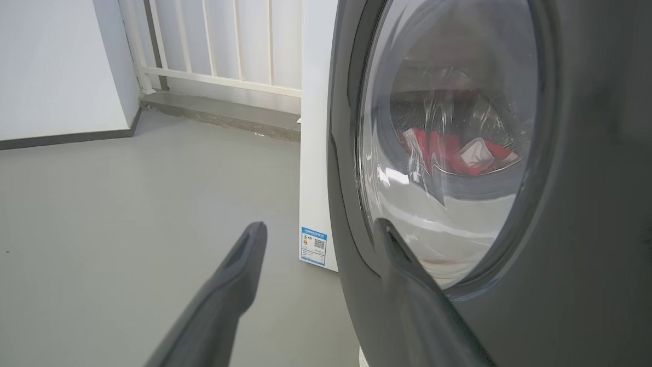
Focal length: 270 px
Depth order question: does the white railing located at 237,44 come after the point at 79,263 going away from the camera? yes
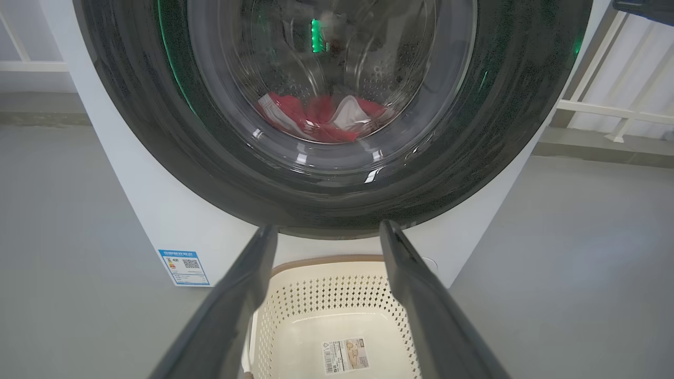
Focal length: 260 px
Depth order question: does the point at 536,120 come after the clothes located at 321,118 going away from the camera? no
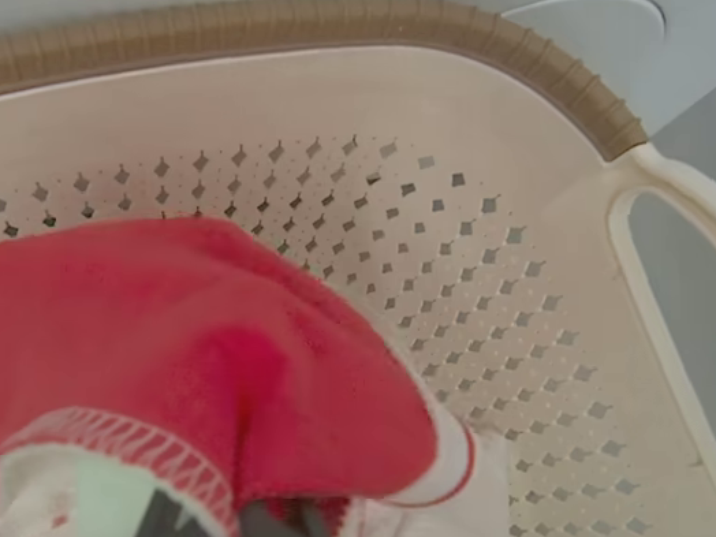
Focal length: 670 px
Depth order question: does the point at 521,267 come after the basket located at 62,63 going away from the camera? yes
